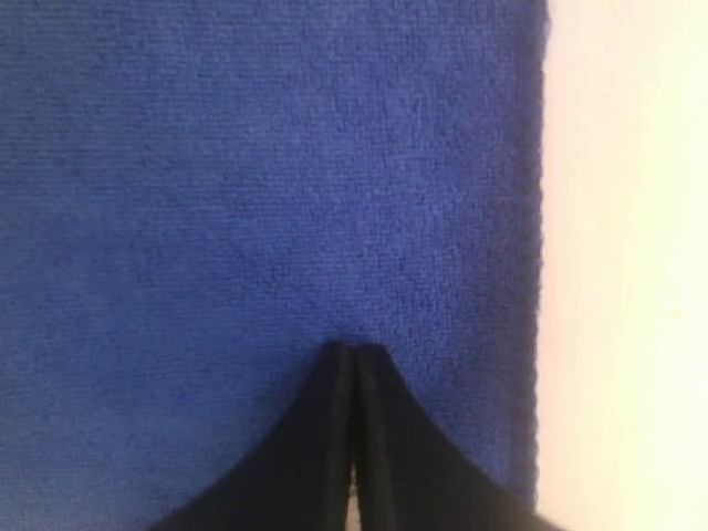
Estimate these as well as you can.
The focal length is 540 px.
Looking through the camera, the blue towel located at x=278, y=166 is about 4.2 inches away.
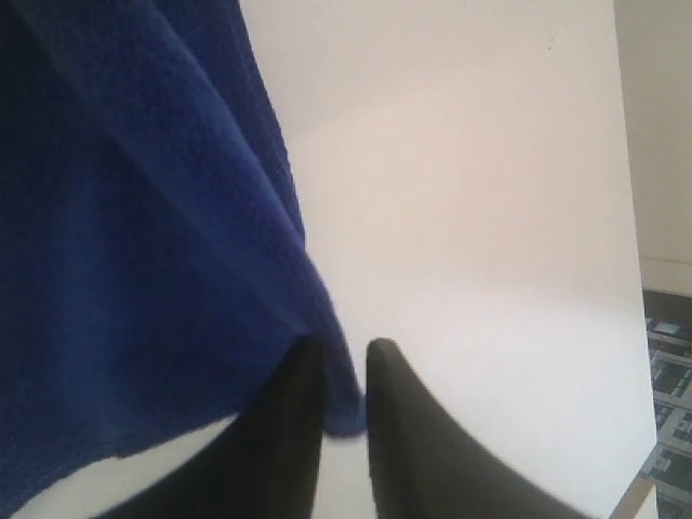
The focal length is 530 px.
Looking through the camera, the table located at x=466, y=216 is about 12.0 inches away.
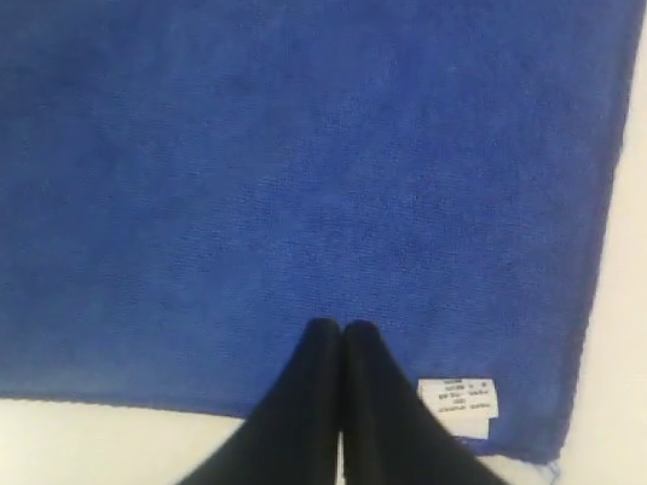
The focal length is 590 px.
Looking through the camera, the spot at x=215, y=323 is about 8.4 inches away.
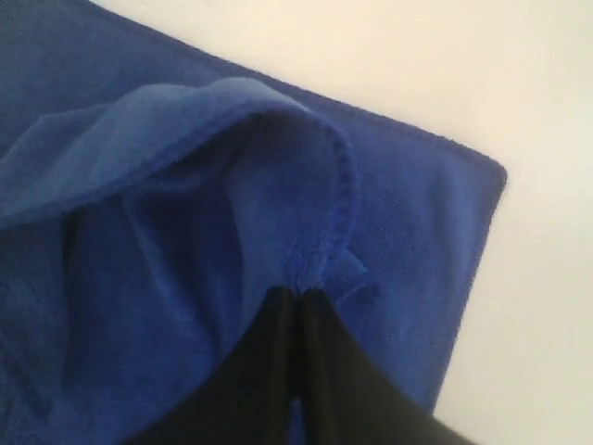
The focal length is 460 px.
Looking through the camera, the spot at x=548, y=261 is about 8.4 inches away.
